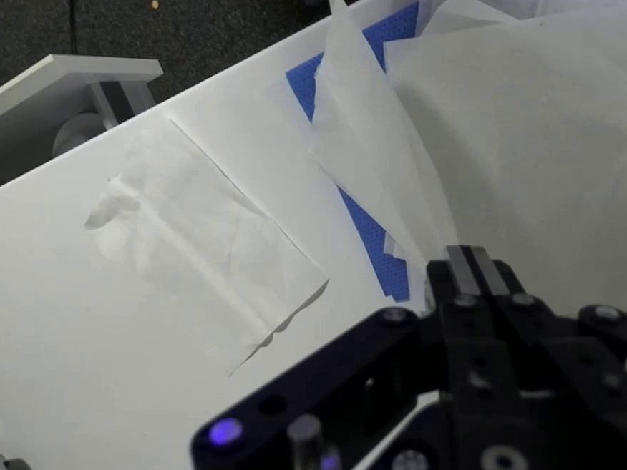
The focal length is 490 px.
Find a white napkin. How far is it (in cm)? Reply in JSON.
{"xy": [178, 226], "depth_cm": 42.9}
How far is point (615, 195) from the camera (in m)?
0.314
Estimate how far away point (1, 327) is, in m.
0.534
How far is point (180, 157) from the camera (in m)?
0.407
